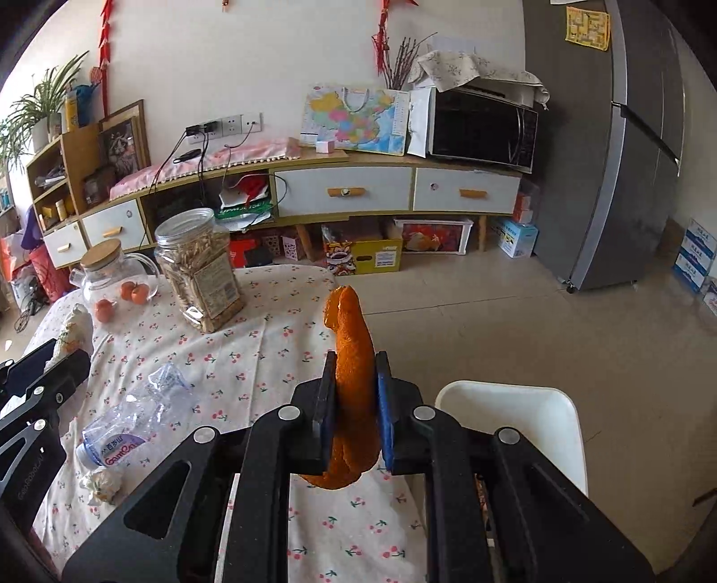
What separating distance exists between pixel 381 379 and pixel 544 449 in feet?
1.389

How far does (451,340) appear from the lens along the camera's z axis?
759 mm

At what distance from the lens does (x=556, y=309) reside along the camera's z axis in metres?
0.852

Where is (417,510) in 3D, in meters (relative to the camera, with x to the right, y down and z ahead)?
(0.054, 0.197, 0.189)

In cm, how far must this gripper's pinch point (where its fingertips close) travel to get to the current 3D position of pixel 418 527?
17.9

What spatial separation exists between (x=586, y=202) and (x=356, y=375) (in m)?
1.159

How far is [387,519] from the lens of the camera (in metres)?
0.175

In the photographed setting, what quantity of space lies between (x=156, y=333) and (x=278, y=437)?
39.1cm

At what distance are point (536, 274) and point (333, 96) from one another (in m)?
1.133

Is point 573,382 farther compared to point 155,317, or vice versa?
point 573,382

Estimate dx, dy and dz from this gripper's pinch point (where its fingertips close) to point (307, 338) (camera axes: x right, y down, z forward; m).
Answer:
(-0.067, 0.021, 0.217)

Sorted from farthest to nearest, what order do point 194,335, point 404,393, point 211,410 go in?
1. point 194,335
2. point 211,410
3. point 404,393

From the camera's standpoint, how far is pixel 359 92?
0.884 m

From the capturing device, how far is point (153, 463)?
18.5cm

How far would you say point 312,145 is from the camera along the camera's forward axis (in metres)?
0.961

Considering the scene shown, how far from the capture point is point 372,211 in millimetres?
960

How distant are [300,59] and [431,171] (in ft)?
2.312

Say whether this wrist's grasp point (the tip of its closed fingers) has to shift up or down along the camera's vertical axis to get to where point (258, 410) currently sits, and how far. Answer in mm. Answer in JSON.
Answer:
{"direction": "down", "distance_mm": 85}

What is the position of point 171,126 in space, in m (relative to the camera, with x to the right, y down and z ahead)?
(-0.814, -0.725, 0.831)

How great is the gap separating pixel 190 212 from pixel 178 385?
0.226 meters

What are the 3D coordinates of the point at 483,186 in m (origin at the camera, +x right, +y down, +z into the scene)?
(0.484, -0.413, 0.939)

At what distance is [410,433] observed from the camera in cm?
7.1

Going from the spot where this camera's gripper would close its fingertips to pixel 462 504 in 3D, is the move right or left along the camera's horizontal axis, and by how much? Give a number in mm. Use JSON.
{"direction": "right", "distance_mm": 21}

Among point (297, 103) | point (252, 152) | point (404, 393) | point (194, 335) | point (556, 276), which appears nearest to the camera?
point (404, 393)

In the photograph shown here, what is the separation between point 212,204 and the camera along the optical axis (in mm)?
923

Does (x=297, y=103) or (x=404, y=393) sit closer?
(x=404, y=393)

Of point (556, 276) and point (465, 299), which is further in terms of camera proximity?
point (556, 276)
